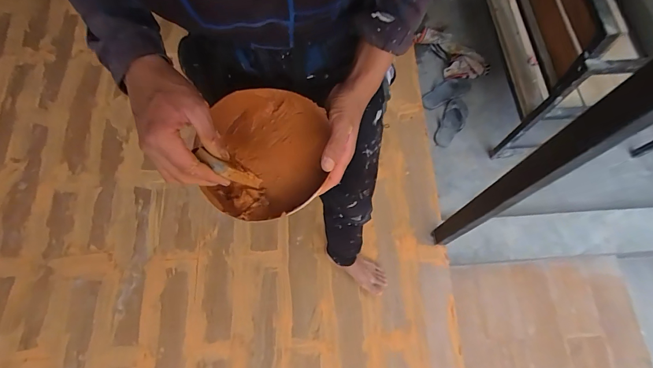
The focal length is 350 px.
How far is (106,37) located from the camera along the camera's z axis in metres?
0.357

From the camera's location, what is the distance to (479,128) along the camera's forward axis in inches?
64.49

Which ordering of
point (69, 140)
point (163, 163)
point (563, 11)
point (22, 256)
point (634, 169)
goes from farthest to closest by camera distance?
1. point (634, 169)
2. point (69, 140)
3. point (22, 256)
4. point (563, 11)
5. point (163, 163)

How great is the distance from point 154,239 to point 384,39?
3.897 feet

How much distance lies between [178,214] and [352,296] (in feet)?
2.346

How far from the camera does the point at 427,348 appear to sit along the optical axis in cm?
118.7

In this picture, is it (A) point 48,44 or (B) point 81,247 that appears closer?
(B) point 81,247

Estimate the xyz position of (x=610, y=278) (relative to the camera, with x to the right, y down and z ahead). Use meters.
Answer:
(1.137, 0.378, 1.416)

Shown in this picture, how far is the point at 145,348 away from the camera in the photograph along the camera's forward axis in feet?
3.825

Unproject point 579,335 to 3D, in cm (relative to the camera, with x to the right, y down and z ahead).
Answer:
(98.1, 58.5, 136.9)

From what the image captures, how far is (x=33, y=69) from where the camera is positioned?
1583mm

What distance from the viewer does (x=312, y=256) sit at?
128.6 cm

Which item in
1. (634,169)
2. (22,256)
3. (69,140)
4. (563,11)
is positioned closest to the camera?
(563,11)

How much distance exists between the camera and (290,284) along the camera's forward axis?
4.130 feet

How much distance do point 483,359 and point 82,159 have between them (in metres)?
1.741

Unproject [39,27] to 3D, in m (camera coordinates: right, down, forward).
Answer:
(-1.358, -0.740, 1.674)

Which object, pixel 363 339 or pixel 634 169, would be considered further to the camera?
pixel 634 169

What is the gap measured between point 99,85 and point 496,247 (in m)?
1.784

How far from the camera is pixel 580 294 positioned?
1409 mm

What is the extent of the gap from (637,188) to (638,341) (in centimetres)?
63.3

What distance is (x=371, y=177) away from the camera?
0.810 meters

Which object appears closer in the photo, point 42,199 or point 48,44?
point 42,199

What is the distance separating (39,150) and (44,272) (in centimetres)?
50.6
